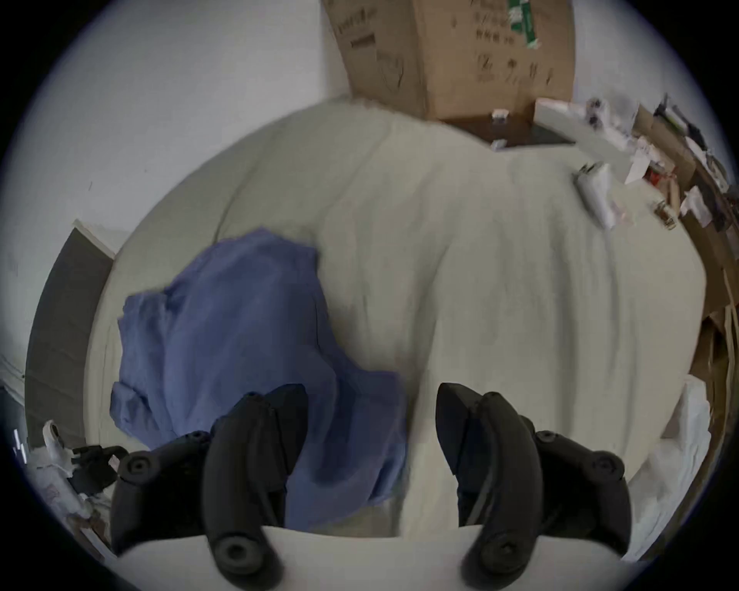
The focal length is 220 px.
farther from camera (point x=535, y=252 vs point x=410, y=462) - Point x=535, y=252
point x=463, y=232 camera range - 18 cm
point x=482, y=246 distance to camera - 17 cm
farther from viewpoint point x=407, y=469 vs point x=290, y=212 - Point x=290, y=212
lens-to-point x=280, y=212 distance - 25 cm
point x=535, y=252 → point x=290, y=212 length - 27 cm
